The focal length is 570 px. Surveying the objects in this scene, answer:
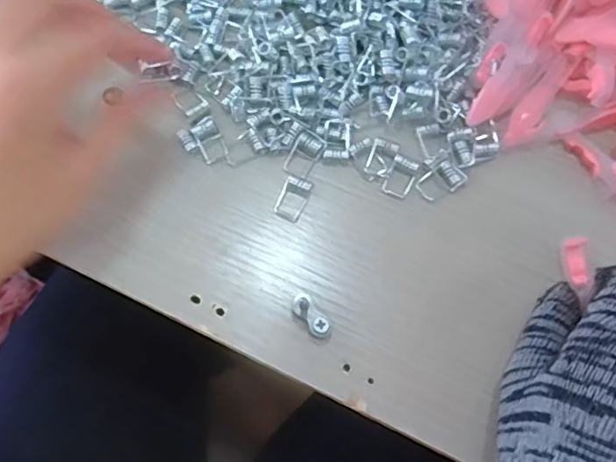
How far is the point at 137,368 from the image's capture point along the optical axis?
51.6 cm

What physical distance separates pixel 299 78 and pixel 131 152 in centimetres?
10.1

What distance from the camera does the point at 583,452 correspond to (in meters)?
0.22

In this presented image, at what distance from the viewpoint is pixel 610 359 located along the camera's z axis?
223mm

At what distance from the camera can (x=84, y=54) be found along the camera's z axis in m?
0.23

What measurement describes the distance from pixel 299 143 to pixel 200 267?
0.09 metres

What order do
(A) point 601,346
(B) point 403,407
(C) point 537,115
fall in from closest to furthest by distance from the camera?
(A) point 601,346 → (B) point 403,407 → (C) point 537,115

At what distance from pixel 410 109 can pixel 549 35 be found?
87mm

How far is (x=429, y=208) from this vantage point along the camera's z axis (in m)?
0.31

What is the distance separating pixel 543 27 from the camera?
0.32m

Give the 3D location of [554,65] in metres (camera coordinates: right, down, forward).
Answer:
(0.135, -0.091, 0.321)

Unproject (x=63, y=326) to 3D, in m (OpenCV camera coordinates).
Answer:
(-0.214, 0.084, 0.493)

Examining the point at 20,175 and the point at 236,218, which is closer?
the point at 20,175

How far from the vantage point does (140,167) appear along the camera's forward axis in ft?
1.01

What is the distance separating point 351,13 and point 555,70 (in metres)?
0.12

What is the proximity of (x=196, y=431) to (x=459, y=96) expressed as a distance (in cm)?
39.7

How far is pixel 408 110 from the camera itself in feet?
1.05

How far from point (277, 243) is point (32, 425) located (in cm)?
28.7

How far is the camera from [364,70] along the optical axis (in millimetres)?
321

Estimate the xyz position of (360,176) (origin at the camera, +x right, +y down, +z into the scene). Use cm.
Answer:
(2.9, -3.0, 31.5)

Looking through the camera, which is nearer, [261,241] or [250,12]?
[261,241]

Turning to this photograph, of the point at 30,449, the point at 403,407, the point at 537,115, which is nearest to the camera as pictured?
the point at 403,407
